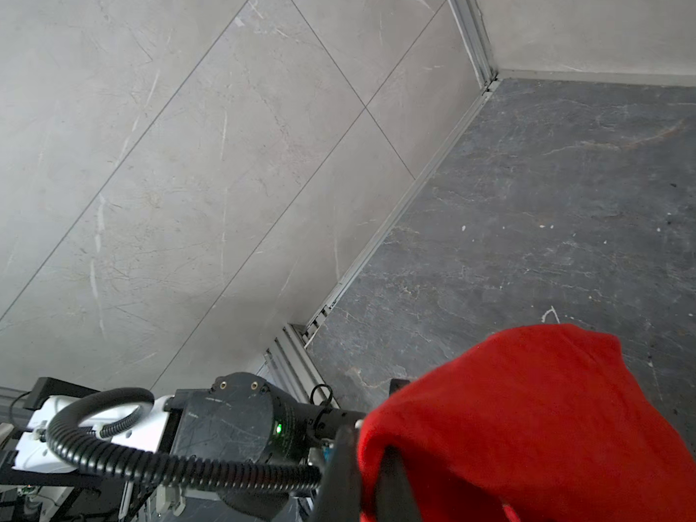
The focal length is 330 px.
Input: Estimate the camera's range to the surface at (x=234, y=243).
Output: About 63.8cm
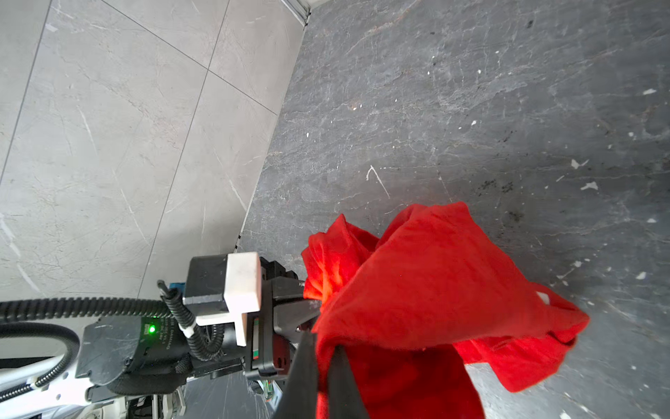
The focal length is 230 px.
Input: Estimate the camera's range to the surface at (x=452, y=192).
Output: About 31.2cm
